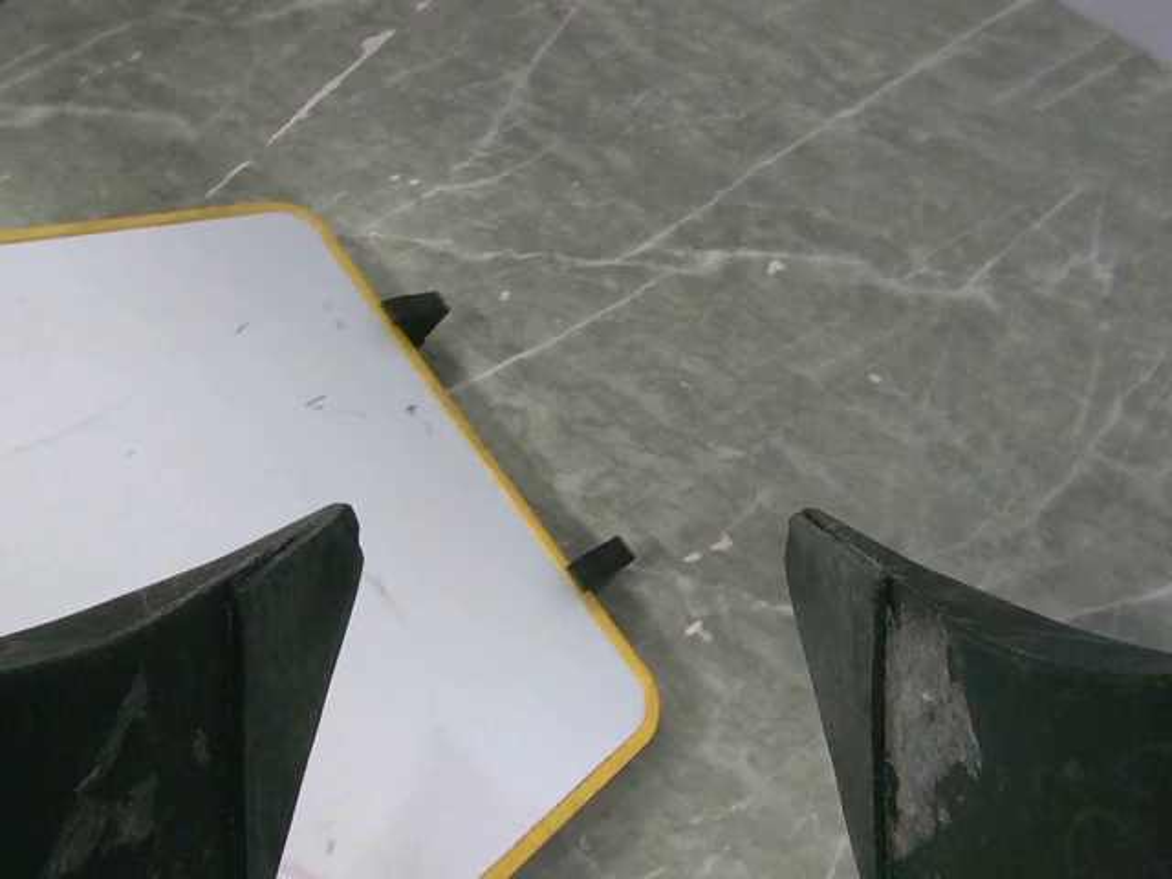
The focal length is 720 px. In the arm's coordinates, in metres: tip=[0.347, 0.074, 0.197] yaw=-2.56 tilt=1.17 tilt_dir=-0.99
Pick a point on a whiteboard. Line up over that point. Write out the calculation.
Whiteboard: at (209, 383)
Where the gripper would land: (589, 579)
Offset right in the picture ≈ -0.148 m
Offset up in the picture ≈ 0.070 m
Picture right, in the arm's axes = (cos(yaw), sin(yaw)) = (cos(-2.56), sin(-2.56)) = (-0.836, -0.549)
Picture up, in the arm's axes = (-sin(yaw), cos(yaw)) = (0.549, -0.836)
Move = offset right * picture right + offset up * picture up = -0.148 * (-0.836, -0.549) + 0.070 * (0.549, -0.836) = (0.162, 0.023) m
Target = tip + move = (0.347, 0.074) + (0.162, 0.023) = (0.509, 0.097) m
Distance to move = sqrt(0.162^2 + 0.023^2) = 0.164 m
Lined up already (within 0.02 m)? 0.164 >= 0.02, so no
